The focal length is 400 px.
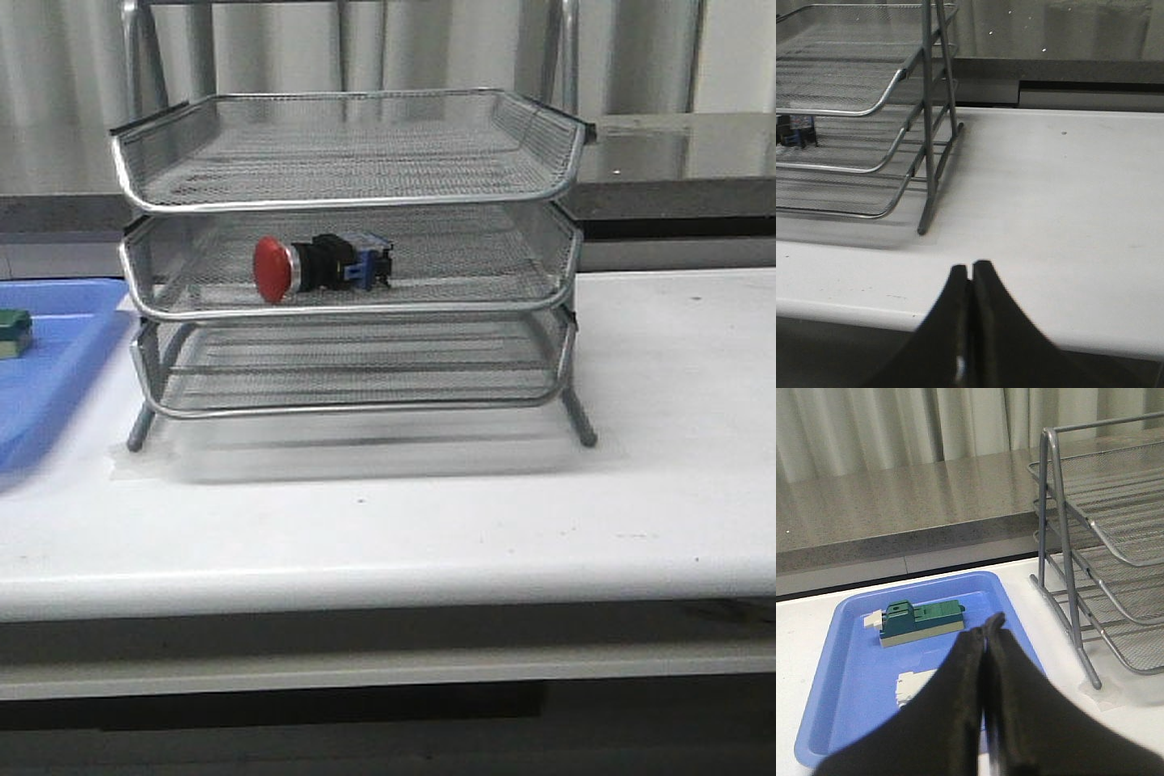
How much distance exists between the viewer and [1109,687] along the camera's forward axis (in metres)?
0.45

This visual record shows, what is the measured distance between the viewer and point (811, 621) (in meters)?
0.67

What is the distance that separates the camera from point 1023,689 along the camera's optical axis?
8.2cm

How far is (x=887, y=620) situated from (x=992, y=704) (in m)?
0.46

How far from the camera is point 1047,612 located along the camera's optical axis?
1.929 feet

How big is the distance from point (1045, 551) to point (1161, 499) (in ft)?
0.57

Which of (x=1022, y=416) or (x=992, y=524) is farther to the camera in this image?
(x=1022, y=416)

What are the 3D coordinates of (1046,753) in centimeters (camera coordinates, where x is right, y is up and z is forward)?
(1.2, -2.6, 6.2)

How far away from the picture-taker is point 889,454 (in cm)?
118.4

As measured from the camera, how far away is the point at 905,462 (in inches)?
48.63

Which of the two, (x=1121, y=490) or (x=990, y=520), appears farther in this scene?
(x=990, y=520)

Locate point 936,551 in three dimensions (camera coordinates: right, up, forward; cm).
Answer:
(-6.2, 5.6, 73.5)

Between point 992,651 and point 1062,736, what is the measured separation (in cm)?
4.0

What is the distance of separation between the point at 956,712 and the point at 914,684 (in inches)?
14.81

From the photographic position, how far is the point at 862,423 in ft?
3.79

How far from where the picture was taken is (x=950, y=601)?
592mm

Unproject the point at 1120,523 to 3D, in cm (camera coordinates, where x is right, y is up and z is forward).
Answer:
(17.4, 6.8, 45.2)

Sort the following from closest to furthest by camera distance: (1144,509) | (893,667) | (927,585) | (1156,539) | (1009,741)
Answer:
(1009,741) → (1156,539) → (1144,509) → (893,667) → (927,585)

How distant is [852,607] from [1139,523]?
1.445ft

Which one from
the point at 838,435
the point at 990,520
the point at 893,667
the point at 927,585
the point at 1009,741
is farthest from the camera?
the point at 838,435

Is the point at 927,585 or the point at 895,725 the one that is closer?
the point at 895,725

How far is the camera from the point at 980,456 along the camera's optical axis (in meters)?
1.22

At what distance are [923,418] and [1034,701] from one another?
1.18 metres
